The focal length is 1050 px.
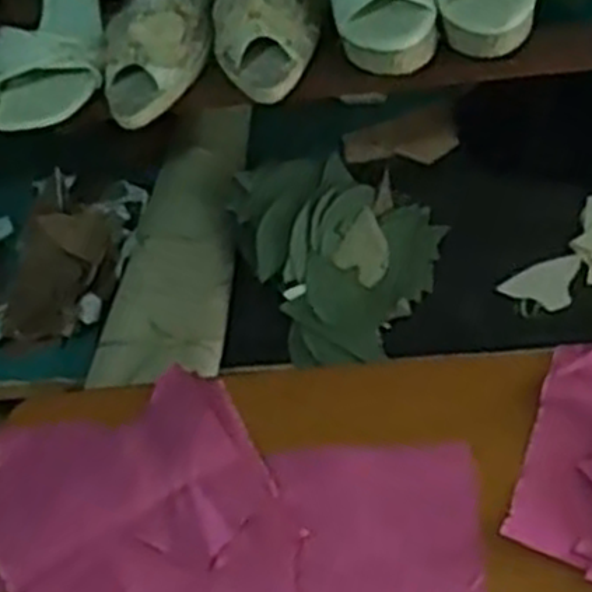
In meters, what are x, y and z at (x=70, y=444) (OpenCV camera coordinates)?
(-0.188, 0.124, 0.887)

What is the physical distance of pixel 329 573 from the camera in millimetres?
779

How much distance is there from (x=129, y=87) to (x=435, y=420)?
0.38 meters

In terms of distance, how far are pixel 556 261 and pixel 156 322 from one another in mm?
396

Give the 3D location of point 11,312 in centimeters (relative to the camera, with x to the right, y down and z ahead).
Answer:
(-29.3, 1.8, 110.5)

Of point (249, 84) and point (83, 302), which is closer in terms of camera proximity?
point (249, 84)

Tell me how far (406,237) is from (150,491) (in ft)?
1.24

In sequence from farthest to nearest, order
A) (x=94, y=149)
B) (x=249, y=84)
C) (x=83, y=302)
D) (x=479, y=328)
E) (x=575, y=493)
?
(x=94, y=149) → (x=83, y=302) → (x=479, y=328) → (x=249, y=84) → (x=575, y=493)

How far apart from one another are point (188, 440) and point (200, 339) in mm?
179

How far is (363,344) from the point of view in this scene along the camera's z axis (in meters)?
1.01

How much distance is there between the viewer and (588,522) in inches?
29.94

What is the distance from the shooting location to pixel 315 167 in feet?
3.46

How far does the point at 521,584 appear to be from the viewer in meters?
0.75

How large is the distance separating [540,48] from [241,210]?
1.114 ft

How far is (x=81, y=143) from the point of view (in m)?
1.22

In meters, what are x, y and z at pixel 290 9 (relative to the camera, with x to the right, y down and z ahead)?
(-0.004, -0.241, 0.885)

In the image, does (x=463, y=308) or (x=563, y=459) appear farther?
(x=463, y=308)

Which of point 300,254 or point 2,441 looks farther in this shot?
point 300,254

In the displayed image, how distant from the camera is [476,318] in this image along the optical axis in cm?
100.0

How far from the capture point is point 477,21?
0.84 m

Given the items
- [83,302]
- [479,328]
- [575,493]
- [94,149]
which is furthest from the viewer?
[94,149]

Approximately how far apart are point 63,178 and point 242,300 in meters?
0.27

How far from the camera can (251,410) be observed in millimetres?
907
